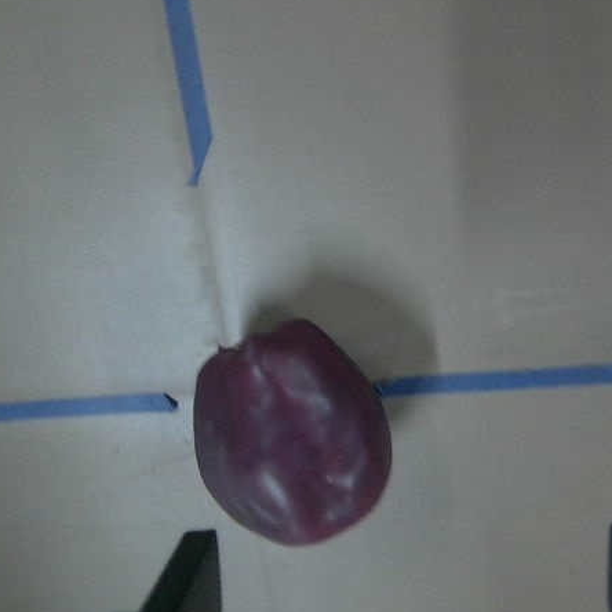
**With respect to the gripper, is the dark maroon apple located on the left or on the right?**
left

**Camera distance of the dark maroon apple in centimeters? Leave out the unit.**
24.7

